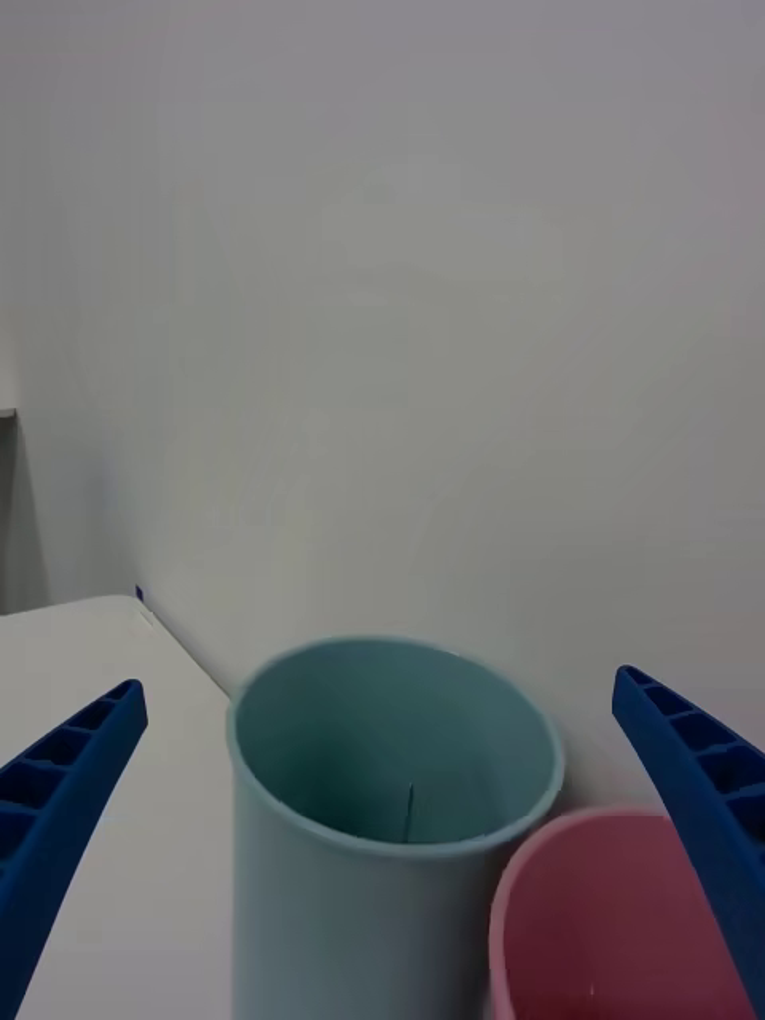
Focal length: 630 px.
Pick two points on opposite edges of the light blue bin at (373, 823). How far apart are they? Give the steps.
True span: about 12.9 cm
Edges: (236, 828), (528, 828)
Span in the image = 528 - 236 = 292 px
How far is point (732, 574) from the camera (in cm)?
26.7
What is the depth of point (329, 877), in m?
0.246
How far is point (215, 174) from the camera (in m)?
0.561
